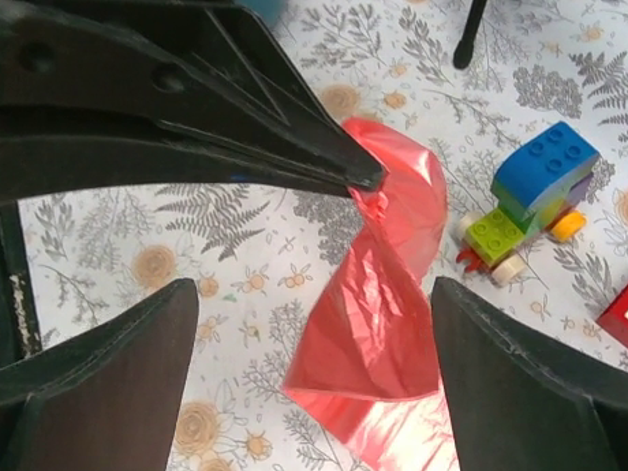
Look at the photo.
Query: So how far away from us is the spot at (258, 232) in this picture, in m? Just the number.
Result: 0.487
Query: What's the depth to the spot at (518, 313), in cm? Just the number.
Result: 42.9
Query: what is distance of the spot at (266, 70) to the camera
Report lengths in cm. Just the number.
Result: 19.2
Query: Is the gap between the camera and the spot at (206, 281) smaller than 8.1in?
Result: no
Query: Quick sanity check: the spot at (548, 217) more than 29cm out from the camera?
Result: yes
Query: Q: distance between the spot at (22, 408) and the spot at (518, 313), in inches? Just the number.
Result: 16.4
